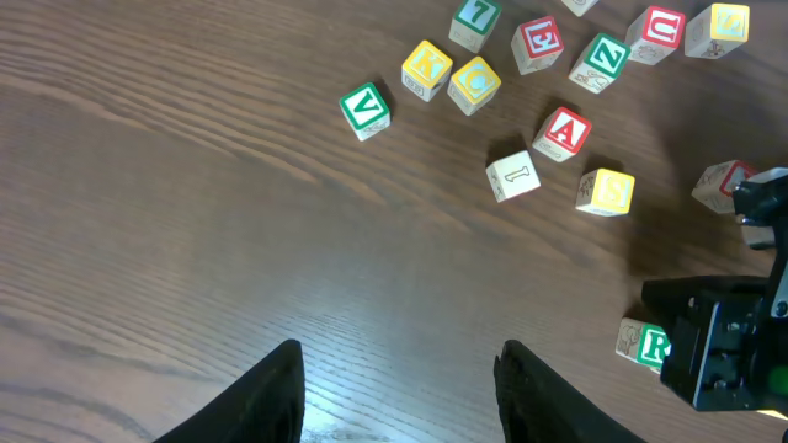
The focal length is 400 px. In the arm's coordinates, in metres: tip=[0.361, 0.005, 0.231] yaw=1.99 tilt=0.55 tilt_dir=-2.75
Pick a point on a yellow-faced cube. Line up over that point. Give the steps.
Yellow-faced cube: at (474, 84)
Where the gripper would land: (391, 290)
Error right in the picture ≈ 0.065 m
Error up in the picture ≈ 0.163 m
Picture right, in the arm's axes = (cos(yaw), sin(yaw)) = (cos(1.99), sin(1.99)) = (-0.407, 0.913)
Picture up, in the arm's axes = (-sin(yaw), cos(yaw)) = (-0.913, -0.407)
Move = error right × picture right + error up × picture up = 0.065 × (-0.407, 0.913) + 0.163 × (-0.913, -0.407) = (-0.175, -0.007) m
Goal = tip + move = (0.361, 0.005) + (-0.175, -0.007) = (0.186, -0.002) m
Length of the move = √((-0.175)² + (-0.007)²) = 0.175 m
Lined up already (within 0.02 m)? 0.175 ≥ 0.02, so no
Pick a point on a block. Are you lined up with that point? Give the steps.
Block: at (600, 63)
Where the gripper would land: (391, 290)
Error right in the picture ≈ 0.164 m
Error up in the picture ≈ 0.181 m
Picture right, in the arm's axes = (cos(yaw), sin(yaw)) = (cos(1.99), sin(1.99)) = (-0.407, 0.913)
Picture up, in the arm's axes = (-sin(yaw), cos(yaw)) = (-0.913, -0.407)
Move = error right × picture right + error up × picture up = 0.164 × (-0.407, 0.913) + 0.181 × (-0.913, -0.407) = (-0.232, 0.076) m
Goal = tip + move = (0.361, 0.005) + (-0.232, 0.076) = (0.129, 0.081) m
Length of the move = √((-0.232)² + 0.076²) = 0.244 m
Lined up (within 0.02 m)? 0.244 ≥ 0.02, so no
